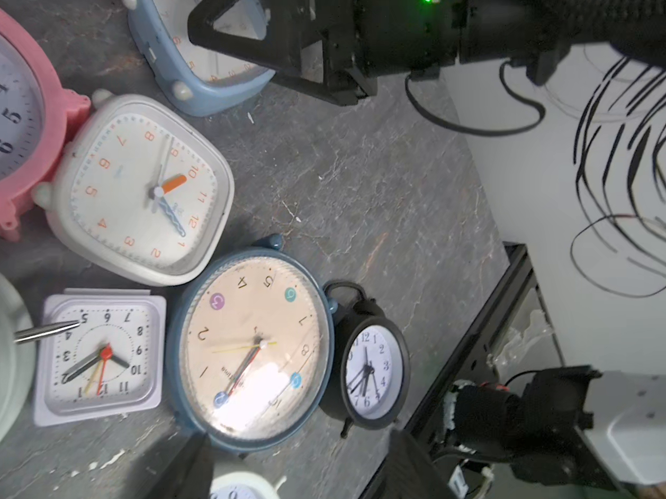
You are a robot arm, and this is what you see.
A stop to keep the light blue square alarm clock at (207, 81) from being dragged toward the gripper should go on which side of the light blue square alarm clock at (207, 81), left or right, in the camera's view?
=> right
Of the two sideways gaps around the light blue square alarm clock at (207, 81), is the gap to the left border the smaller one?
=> yes
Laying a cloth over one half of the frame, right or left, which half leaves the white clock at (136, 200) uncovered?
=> right
